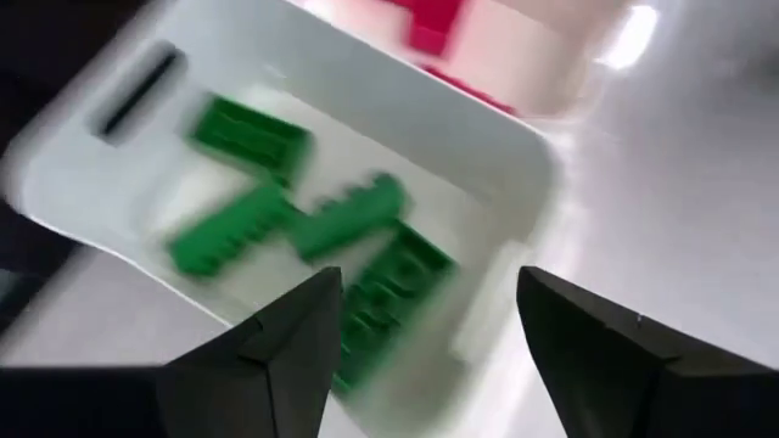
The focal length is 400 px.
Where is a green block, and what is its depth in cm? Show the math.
Pixel: (239, 133)
Edge pixels: (203, 115), (302, 161)
Span in pixels = sqrt((302 - 203)**2 + (161 - 115)**2) = 109 px
True span ~ 6.3 cm
Depth = focal length * true span / span in pixels = 400 * 6.3 / 109 = 23.1 cm
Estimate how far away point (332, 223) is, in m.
0.20
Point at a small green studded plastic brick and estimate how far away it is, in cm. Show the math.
Pixel: (209, 243)
Edge pixels: (177, 267), (284, 198)
Span in pixels = sqrt((284 - 177)**2 + (267 - 198)**2) = 127 px
True span ~ 6.2 cm
Depth = focal length * true span / span in pixels = 400 * 6.2 / 127 = 19.5 cm
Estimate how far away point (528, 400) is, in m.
0.22
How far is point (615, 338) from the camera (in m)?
0.07
